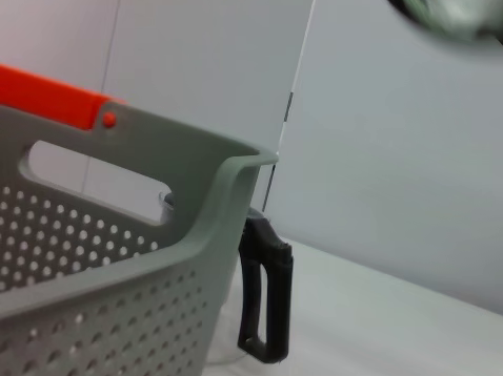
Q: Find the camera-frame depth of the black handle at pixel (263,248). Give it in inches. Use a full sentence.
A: From the viewpoint of this photo, the black handle at pixel (263,248) is 19.0 inches away.
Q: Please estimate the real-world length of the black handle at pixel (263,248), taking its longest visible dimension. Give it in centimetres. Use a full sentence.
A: Lengthwise, the black handle at pixel (263,248) comes in at around 10.9 centimetres.
